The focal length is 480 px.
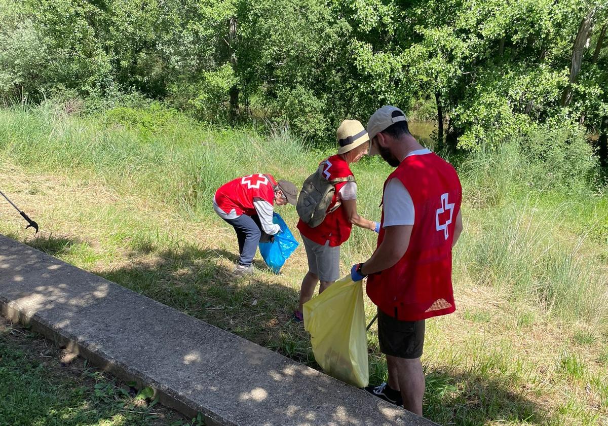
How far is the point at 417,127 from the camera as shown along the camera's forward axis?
20641 mm

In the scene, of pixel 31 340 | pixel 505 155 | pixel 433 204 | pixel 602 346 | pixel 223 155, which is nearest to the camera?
pixel 433 204

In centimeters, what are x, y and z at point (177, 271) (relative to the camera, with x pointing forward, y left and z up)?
(449, 118, -55)

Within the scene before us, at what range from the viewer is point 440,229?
2.25 m

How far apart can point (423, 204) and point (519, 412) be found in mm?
1710

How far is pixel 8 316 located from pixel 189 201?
3334 mm

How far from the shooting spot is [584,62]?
41.0 ft

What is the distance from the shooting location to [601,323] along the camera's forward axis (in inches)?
183

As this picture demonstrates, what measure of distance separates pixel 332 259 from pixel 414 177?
4.60ft

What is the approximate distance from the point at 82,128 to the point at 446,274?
8.46 metres

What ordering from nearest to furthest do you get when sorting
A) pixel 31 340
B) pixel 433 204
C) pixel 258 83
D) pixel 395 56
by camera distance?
pixel 433 204, pixel 31 340, pixel 395 56, pixel 258 83

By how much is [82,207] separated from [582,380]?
5.52m

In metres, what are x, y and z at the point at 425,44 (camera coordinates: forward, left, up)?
(11.70, -2.96, 4.09)

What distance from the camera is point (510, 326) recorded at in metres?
4.31

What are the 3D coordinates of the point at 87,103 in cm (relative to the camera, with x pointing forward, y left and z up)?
(1677, 753, 382)

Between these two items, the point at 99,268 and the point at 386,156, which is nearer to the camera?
the point at 386,156

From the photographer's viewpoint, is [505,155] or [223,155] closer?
[223,155]

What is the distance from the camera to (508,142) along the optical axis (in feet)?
36.6

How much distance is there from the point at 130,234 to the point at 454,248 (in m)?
3.76

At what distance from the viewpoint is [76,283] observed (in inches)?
147

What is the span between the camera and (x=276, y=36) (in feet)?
45.7

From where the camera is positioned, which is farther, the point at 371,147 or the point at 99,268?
the point at 99,268

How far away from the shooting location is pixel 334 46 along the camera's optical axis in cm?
1427
